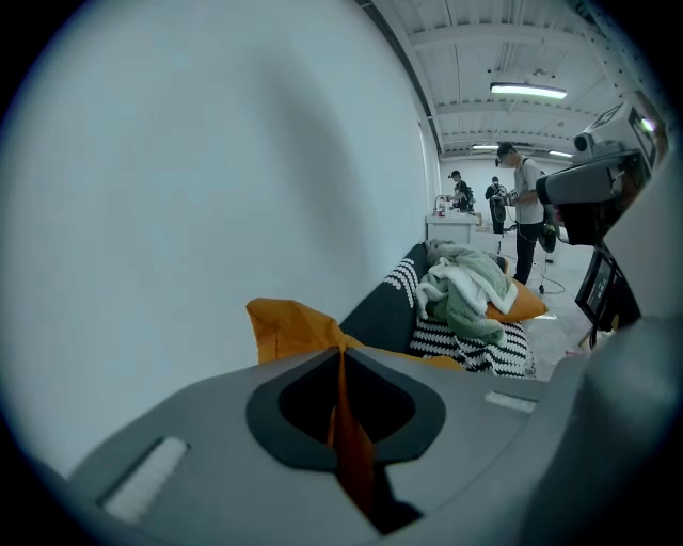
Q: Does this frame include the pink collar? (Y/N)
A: N
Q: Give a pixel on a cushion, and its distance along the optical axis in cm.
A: (285, 326), 12.2 cm
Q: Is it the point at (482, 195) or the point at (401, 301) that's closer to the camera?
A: point at (401, 301)
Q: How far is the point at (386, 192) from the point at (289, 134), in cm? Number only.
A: 46.3
